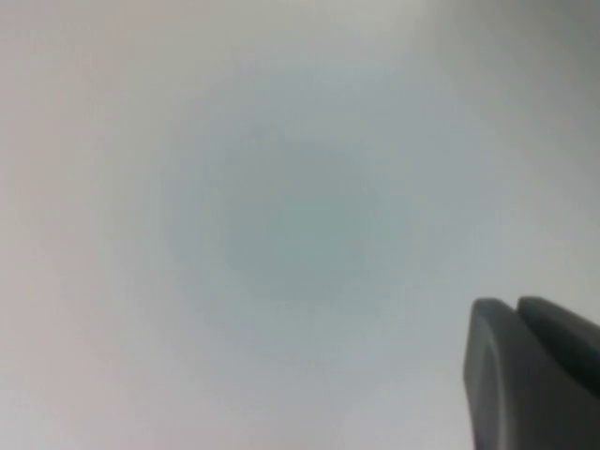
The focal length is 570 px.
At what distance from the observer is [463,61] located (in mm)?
303

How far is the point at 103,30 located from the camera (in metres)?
0.312

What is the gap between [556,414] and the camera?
76mm

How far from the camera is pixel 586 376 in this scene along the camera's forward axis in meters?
0.088

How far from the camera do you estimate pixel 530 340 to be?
9.7cm
